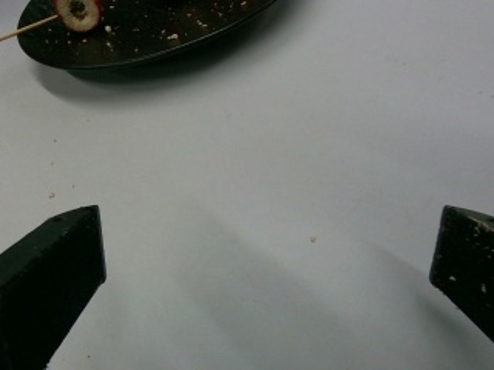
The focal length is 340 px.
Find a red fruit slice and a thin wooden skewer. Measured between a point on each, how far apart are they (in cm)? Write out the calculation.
Red fruit slice: pixel (77, 16), depth ≈ 21.9 cm
Thin wooden skewer: pixel (48, 19), depth ≈ 23.4 cm
Offset across the image ≈ 2.8 cm
Depth offset = 23.4 - 21.9 = 1.5 cm
Total distance = √(offset across the image² + depth offset²) = √(2.8² + 1.5²) = 3.2 cm
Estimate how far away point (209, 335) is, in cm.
11.0
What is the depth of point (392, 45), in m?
0.177
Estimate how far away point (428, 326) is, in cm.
9.9
